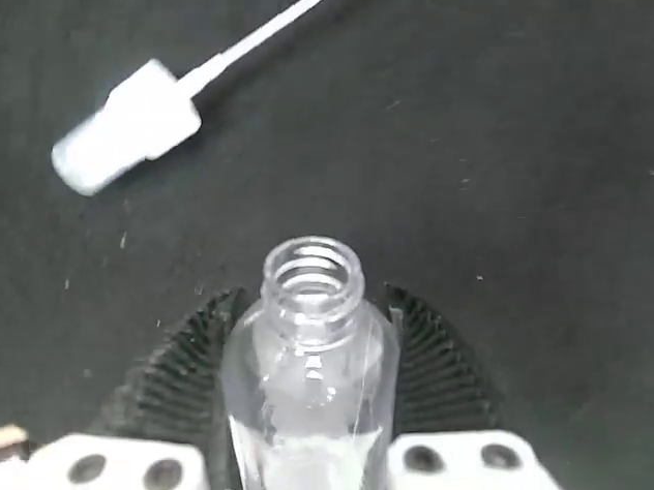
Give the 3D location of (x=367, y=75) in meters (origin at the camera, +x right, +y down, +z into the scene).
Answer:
(0.014, -0.058, 0.160)

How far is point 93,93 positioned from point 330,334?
4.34 inches

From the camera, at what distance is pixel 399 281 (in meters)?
0.184

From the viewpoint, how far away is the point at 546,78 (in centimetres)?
16.8

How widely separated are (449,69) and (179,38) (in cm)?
9.1

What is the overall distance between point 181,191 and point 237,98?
0.037m

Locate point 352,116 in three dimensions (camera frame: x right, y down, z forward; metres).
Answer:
(0.009, -0.045, 0.163)

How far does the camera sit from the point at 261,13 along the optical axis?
15.0 centimetres

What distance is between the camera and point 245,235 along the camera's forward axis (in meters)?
0.171

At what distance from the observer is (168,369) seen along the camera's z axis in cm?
9.7

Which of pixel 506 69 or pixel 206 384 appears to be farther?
pixel 506 69

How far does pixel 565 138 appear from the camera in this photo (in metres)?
0.176

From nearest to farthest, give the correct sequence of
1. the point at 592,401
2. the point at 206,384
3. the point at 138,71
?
the point at 206,384 → the point at 138,71 → the point at 592,401

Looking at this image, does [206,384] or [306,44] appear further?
[306,44]

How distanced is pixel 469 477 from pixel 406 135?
121 millimetres

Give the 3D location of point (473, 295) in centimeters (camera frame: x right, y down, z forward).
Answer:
(5.9, 2.0, 19.0)

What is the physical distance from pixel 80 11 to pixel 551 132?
6.46 inches

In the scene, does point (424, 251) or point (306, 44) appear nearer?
point (306, 44)

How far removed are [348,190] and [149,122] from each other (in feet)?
0.230

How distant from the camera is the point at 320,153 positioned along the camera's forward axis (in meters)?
0.166

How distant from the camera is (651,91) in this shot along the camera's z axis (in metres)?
0.174

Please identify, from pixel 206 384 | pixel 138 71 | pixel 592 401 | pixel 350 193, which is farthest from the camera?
pixel 592 401

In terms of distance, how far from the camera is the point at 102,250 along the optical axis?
0.166 metres
